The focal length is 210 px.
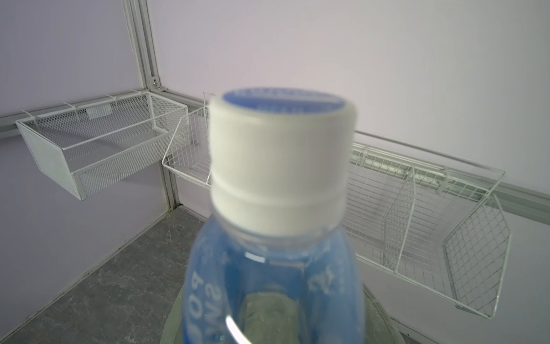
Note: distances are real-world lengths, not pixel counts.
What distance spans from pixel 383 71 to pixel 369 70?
0.86 inches

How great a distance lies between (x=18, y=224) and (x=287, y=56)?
0.626 m

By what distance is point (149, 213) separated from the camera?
71.7 centimetres

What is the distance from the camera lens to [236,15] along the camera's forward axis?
0.402 meters

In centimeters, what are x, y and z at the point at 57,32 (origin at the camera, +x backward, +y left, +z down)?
(-38.7, 42.4, -25.3)

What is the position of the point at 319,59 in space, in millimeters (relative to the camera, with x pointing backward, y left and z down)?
(-373, -79, -188)

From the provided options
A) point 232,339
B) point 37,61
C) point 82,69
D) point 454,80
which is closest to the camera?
point 232,339

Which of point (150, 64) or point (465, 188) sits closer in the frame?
point (465, 188)

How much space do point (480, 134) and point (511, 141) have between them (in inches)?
1.42

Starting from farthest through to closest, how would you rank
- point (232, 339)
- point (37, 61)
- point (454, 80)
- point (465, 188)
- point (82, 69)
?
point (82, 69), point (37, 61), point (465, 188), point (454, 80), point (232, 339)

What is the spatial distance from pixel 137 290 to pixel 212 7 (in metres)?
0.645

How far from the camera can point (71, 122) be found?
426 millimetres

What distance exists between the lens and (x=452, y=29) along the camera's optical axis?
0.941 feet

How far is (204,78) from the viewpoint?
498 mm

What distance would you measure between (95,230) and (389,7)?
0.796 meters

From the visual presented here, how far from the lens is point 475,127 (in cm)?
32.2

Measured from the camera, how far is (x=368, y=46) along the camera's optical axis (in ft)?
1.097

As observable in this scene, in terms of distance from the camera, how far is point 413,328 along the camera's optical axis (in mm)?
541

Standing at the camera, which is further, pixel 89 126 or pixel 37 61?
pixel 89 126

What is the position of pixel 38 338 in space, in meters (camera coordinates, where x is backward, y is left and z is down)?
(-0.438, 0.496, 0.324)

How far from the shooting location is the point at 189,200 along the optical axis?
761 mm

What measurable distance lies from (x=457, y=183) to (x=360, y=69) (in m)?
0.231
